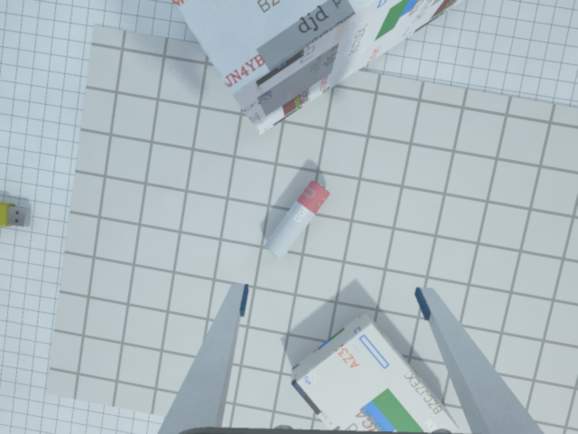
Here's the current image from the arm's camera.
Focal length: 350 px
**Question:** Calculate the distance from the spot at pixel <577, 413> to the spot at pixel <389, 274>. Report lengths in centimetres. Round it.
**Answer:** ~15 cm

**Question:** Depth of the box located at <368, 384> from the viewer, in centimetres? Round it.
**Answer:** ~21 cm

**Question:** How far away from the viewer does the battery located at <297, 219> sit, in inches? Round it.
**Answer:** ~8 in

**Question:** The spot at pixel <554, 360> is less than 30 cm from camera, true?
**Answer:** Yes

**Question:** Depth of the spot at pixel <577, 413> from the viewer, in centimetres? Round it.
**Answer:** ~23 cm

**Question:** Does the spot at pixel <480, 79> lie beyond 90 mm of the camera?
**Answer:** Yes

